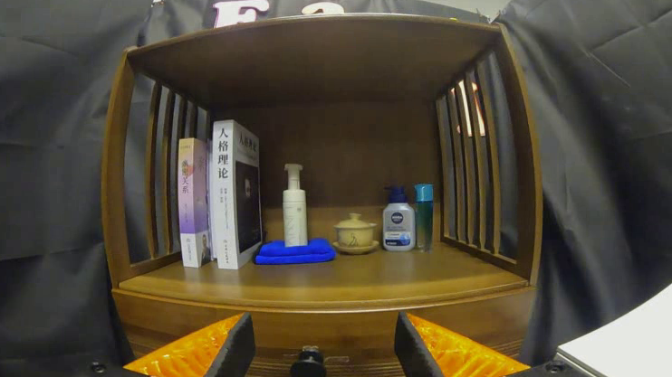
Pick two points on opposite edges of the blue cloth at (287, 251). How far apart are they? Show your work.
Real size: about 13.2 cm
Endpoints: (256, 254), (334, 249)
Apparent size = sqrt((334 - 256)^2 + (254 - 249)^2) = 78 px
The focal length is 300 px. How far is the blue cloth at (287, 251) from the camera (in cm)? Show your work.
Depth = focal length * real size / apparent size = 300 * 13.2 / 78 = 50.8 cm
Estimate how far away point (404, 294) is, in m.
0.317
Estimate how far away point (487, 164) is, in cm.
43.8
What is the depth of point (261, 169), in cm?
65.9
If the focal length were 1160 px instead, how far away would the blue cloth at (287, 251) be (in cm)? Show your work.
Depth = focal length * real size / apparent size = 1160 * 13.2 / 78 = 196.3 cm
